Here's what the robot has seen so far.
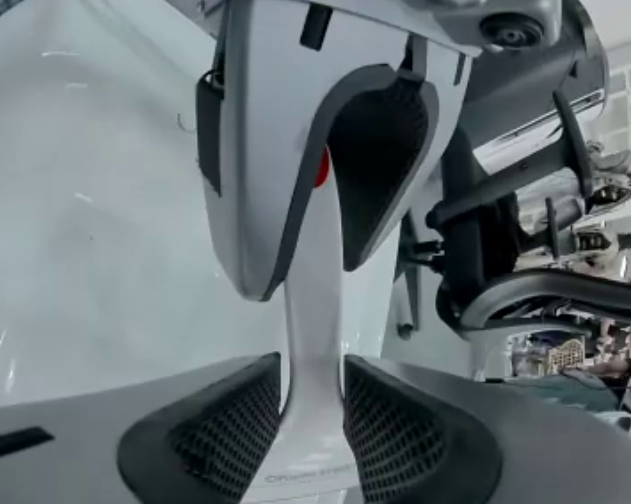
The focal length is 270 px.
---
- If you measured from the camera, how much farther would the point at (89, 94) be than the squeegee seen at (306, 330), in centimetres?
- 4.0cm
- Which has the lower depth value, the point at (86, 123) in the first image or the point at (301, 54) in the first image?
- the point at (301, 54) in the first image
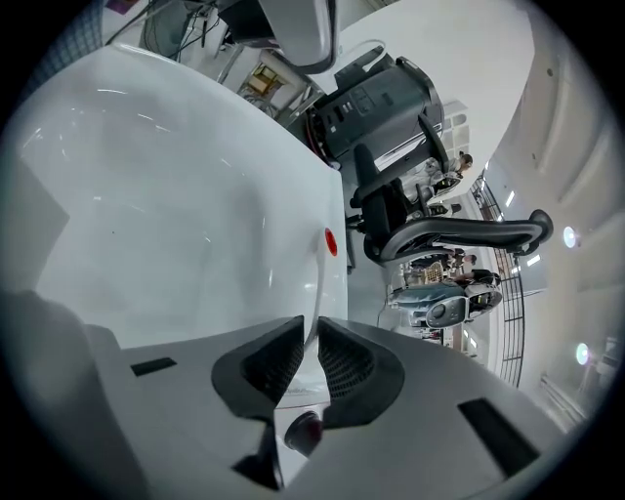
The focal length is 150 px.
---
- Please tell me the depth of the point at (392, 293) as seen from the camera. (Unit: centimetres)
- 162.4cm
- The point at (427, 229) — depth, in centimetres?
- 45.1cm
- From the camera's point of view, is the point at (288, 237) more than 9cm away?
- yes
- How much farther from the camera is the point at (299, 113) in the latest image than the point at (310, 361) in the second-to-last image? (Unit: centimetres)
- 49.2cm
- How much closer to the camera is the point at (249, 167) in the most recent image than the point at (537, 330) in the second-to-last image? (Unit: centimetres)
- 42.2cm
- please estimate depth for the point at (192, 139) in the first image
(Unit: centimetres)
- 18.7cm
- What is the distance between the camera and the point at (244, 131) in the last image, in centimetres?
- 14.4cm
